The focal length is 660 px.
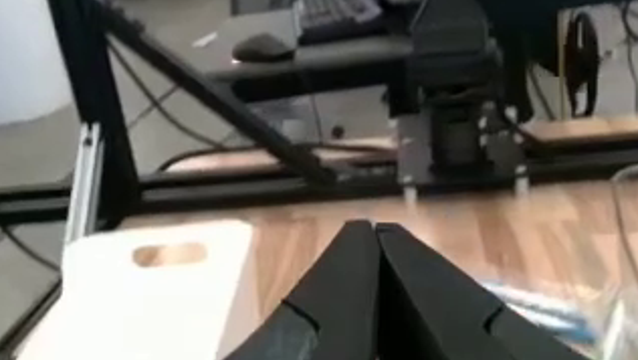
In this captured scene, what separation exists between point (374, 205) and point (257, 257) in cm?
13.5

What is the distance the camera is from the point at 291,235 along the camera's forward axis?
24.51 inches

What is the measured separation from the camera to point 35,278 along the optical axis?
7.874ft

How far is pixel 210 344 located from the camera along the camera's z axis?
1.142 ft

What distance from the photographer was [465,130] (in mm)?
642

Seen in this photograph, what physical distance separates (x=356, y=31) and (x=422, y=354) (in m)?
1.060

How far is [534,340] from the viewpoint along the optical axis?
6.7 cm

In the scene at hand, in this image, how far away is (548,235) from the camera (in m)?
0.551

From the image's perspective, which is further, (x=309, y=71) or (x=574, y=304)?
(x=309, y=71)

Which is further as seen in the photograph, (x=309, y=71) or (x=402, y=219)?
(x=309, y=71)

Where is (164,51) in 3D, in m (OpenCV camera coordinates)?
(-0.153, -0.127, 0.641)

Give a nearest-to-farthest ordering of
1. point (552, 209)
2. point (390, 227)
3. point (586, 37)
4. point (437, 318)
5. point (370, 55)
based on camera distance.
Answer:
point (437, 318)
point (390, 227)
point (552, 209)
point (370, 55)
point (586, 37)

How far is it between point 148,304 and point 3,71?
414.0 centimetres

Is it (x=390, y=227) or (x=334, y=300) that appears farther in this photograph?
(x=390, y=227)

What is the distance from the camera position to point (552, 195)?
0.619m

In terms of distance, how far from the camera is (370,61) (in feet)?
3.260

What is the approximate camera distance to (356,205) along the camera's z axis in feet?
2.170

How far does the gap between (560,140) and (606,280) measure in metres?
0.240

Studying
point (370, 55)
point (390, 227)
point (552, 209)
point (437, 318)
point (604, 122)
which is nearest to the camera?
point (437, 318)

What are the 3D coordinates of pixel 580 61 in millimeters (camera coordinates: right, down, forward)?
(586, -265, 1453)

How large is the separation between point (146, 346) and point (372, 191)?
0.915 ft

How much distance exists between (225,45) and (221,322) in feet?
2.863

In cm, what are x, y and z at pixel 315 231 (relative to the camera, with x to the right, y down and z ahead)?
(-0.3, 4.8, 61.9)
